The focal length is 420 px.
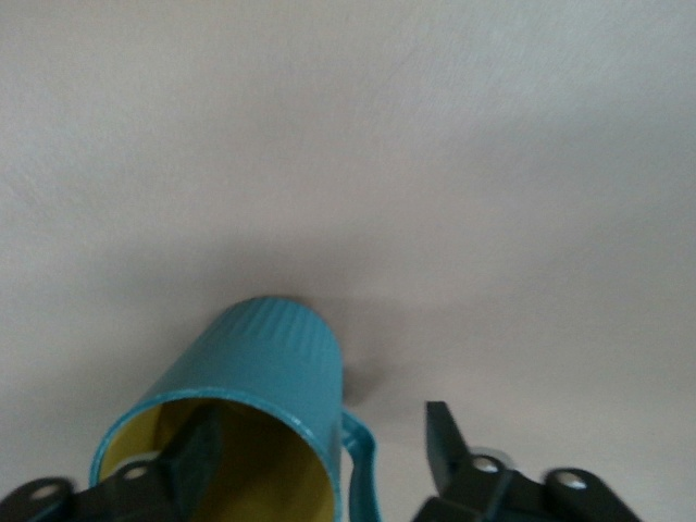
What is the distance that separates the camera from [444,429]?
0.427 ft

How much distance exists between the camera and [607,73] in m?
0.19

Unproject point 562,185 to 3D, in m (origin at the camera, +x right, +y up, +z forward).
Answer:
(0.101, 0.037, 0.199)

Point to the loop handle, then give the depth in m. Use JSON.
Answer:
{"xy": [359, 456], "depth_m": 0.201}

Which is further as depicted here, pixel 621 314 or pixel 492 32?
pixel 621 314

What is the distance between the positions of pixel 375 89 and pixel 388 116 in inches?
0.53

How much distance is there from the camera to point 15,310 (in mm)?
220

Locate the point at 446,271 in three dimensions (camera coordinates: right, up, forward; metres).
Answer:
(0.047, -0.004, 0.209)

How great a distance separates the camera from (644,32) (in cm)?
18.3

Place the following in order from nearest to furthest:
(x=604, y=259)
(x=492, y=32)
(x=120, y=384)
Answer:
(x=492, y=32) → (x=604, y=259) → (x=120, y=384)

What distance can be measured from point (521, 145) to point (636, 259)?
3.23 inches

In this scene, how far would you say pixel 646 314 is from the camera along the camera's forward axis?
212 millimetres

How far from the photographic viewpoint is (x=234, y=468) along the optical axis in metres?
0.18

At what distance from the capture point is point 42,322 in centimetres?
22.2

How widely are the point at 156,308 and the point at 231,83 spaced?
0.389 feet

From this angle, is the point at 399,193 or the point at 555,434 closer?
the point at 399,193

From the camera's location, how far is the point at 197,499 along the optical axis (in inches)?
5.10

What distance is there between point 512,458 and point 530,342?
6.7 centimetres
